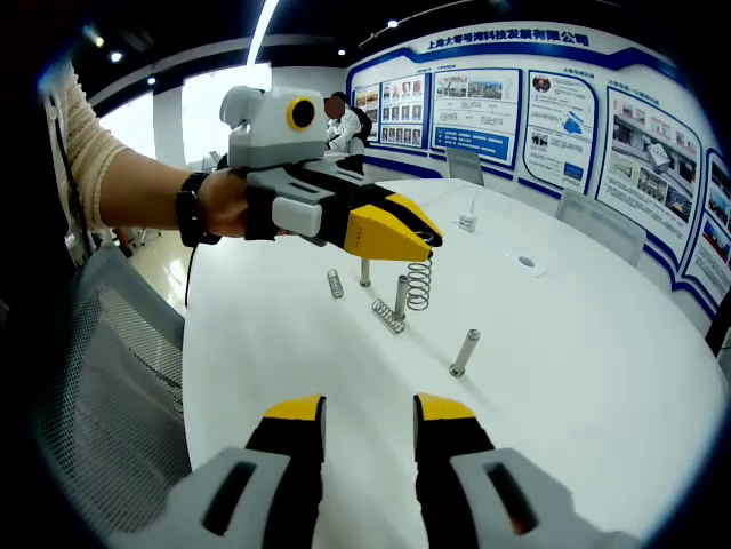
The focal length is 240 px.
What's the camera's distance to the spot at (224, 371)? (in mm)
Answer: 211 mm
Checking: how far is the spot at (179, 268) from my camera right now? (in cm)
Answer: 187.1 cm
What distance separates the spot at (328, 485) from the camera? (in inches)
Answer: 5.2 in
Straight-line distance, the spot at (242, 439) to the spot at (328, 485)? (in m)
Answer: 0.083 m
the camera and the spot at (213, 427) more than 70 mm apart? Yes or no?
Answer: Yes
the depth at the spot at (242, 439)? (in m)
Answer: 0.155 m
